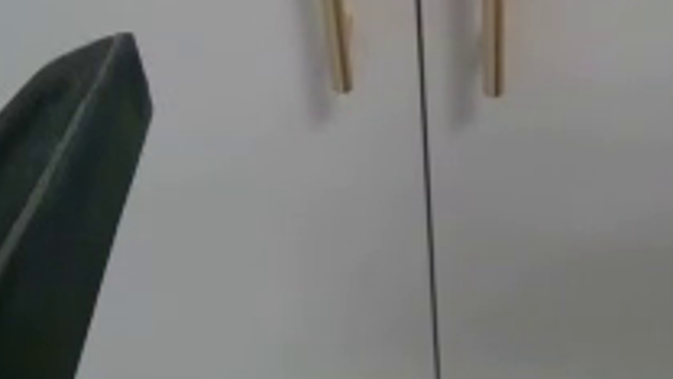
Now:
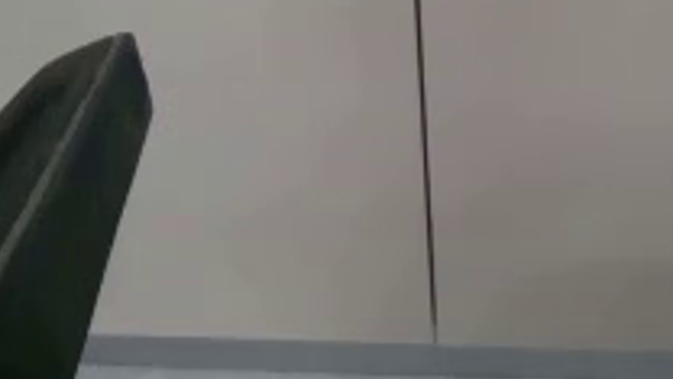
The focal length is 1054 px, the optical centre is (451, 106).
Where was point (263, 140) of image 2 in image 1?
[300, 336]
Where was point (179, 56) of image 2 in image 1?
[232, 279]
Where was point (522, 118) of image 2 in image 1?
[517, 322]
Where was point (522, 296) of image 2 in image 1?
out of view
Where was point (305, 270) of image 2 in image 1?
out of view
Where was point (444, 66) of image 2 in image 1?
[453, 286]
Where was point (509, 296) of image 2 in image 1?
out of view
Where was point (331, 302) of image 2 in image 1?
out of view
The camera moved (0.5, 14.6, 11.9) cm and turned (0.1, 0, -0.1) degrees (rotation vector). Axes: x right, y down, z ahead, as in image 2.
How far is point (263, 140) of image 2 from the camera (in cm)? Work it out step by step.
In image 1: (300, 336)
Lens distortion: small
Without the rotation = (300, 336) rotated by (-0.1, 0, 0.1) degrees = (300, 338)
Parallax in y = 338 - 140 = 198 px
Pixels from centre = 338 - 106 = 232 px
Depth = (focal length * move down - pixels from centre * move ahead) / parallax = (1054 * 14.6 - 232 * 11.9) / 198 = (15388.4 - 2760.8) / 198 = 12627.6 / 198 = 63.8 cm
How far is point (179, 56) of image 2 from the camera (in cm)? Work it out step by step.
In image 1: (232, 279)
Lens distortion: small
Without the rotation = (232, 279) rotated by (-0.1, 0, 0.1) degrees = (232, 281)
Parallax in y = 281 - 56 = 225 px
Pixels from centre = 281 - 106 = 175 px
Depth = (focal length * move down - pixels from centre * move ahead) / parallax = (1054 * 14.6 - 175 * 11.9) / 225 = (15388.4 - 2082.5) / 225 = 13305.9 / 225 = 59.1 cm
